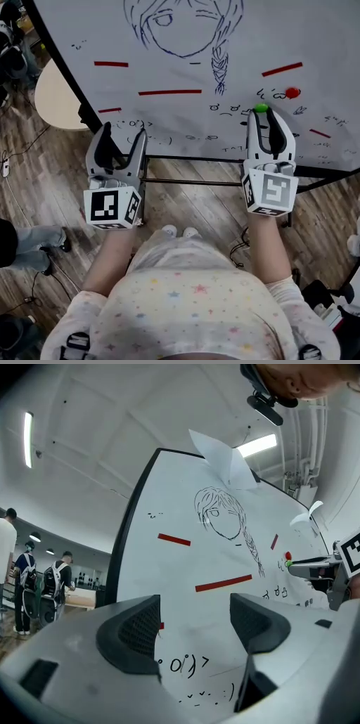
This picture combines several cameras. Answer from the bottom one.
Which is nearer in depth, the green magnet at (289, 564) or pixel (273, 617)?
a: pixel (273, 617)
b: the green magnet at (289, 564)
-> a
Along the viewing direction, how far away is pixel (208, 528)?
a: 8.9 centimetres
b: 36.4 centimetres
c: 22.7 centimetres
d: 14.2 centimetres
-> c
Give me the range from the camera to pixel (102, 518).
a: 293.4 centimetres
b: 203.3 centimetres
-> a
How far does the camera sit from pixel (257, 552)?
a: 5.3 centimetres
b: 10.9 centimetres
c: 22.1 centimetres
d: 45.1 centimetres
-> c
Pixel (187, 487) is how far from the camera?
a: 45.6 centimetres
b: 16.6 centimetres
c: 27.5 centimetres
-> c
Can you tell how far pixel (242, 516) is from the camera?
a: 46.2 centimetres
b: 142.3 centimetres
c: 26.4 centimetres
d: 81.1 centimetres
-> c
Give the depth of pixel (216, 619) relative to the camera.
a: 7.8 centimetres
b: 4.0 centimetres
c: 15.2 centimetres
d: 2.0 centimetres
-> c
